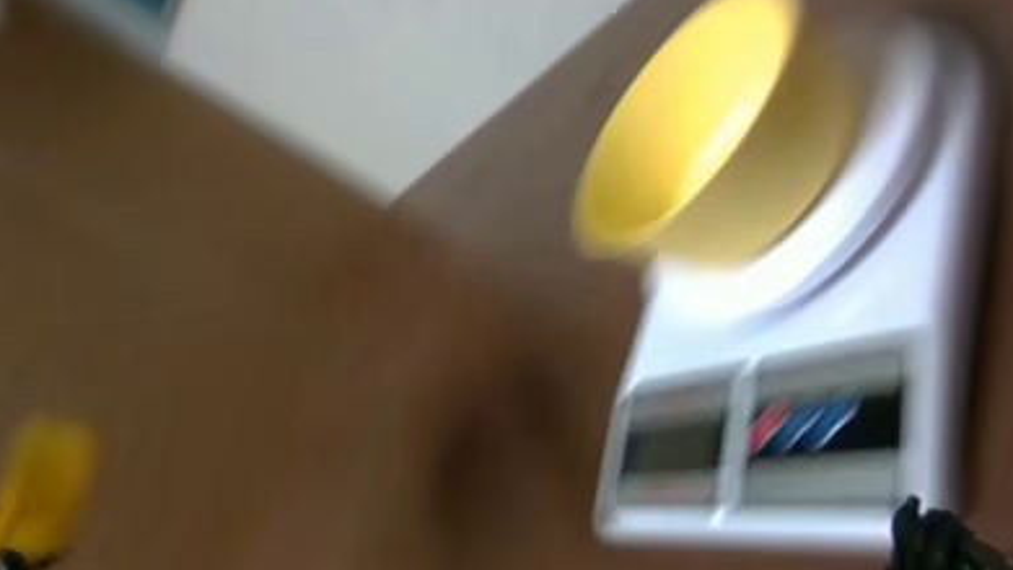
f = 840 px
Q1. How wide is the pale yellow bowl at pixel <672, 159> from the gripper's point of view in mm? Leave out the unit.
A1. 101

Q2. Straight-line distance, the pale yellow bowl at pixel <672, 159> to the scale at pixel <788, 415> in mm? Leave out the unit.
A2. 137

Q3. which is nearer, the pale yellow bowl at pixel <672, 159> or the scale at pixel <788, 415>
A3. scale

